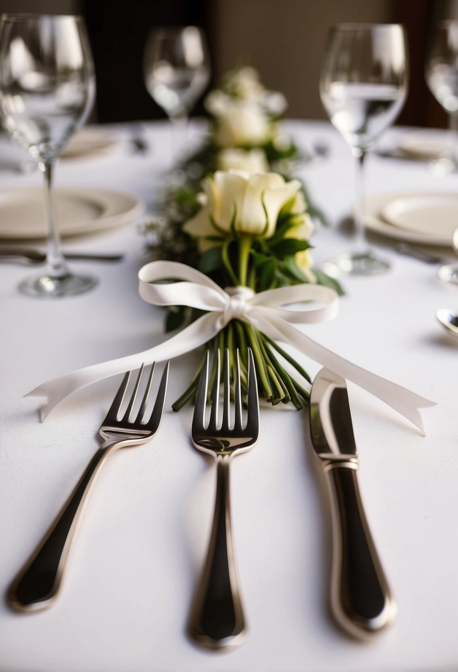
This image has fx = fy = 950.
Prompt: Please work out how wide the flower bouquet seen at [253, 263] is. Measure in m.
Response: 0.121

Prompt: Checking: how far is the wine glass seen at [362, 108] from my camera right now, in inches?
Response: 30.4

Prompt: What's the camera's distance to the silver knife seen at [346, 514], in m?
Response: 0.478

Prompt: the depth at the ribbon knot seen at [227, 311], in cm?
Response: 64.0

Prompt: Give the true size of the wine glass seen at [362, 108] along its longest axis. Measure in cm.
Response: 20.1

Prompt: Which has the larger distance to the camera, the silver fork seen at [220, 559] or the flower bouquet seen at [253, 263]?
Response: flower bouquet

